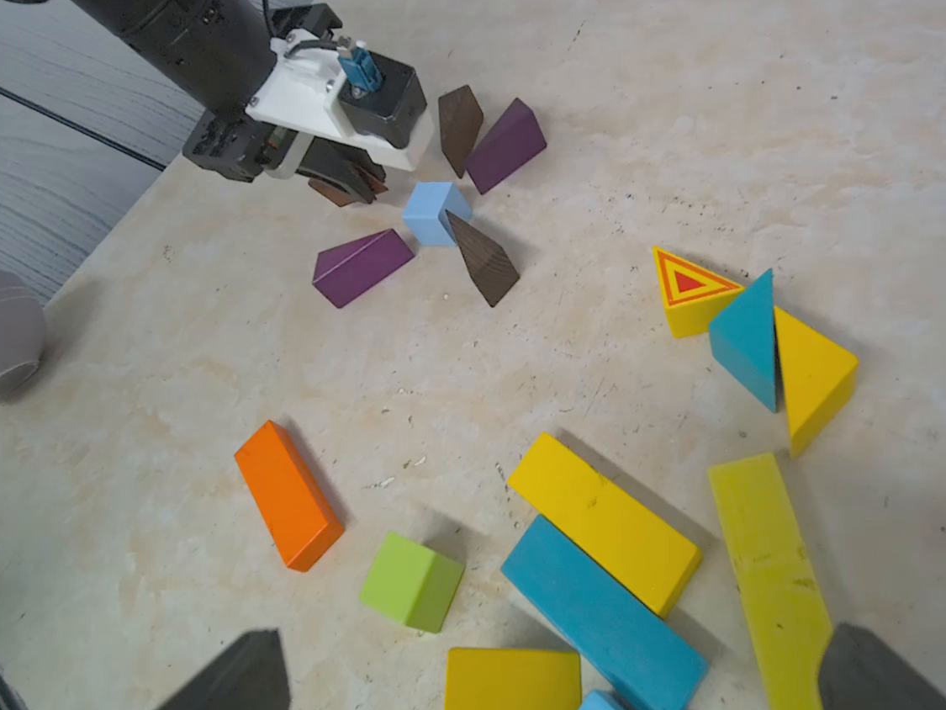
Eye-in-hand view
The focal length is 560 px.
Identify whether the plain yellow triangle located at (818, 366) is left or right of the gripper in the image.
right

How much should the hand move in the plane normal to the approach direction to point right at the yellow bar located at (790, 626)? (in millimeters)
right by 83 millimeters, down by 96 millimeters

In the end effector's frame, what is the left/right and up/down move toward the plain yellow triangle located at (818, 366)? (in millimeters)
right by 105 millimeters, down by 32 millimeters

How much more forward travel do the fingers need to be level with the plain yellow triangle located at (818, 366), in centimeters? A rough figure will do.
approximately 14 centimeters

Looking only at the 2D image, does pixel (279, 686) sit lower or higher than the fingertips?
lower

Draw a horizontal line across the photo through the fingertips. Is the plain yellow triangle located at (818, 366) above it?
yes

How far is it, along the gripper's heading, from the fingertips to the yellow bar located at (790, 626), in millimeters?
approximately 75 millimeters

